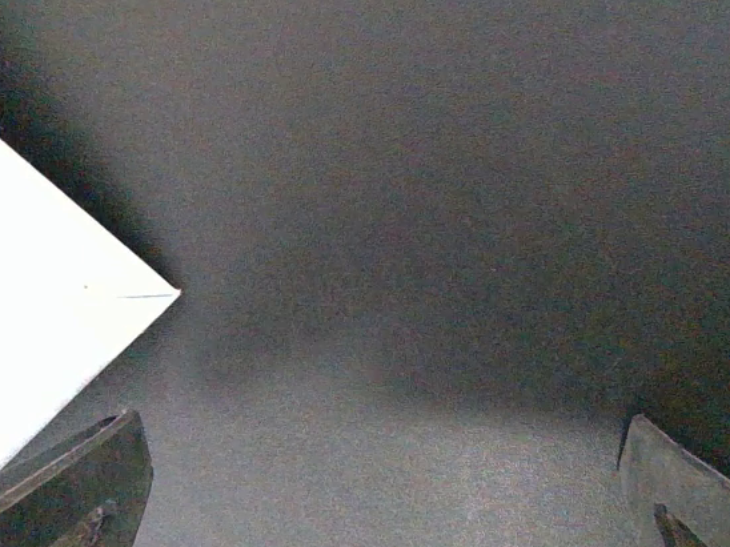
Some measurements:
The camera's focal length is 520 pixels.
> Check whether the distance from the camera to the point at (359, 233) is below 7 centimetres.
no
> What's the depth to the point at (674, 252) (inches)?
3.4 inches
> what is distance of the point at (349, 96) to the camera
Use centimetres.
8.8 centimetres
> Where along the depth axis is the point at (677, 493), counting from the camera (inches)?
3.0 inches
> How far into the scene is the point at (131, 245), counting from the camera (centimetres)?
10.3 centimetres
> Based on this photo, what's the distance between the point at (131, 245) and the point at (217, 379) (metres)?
0.032 metres
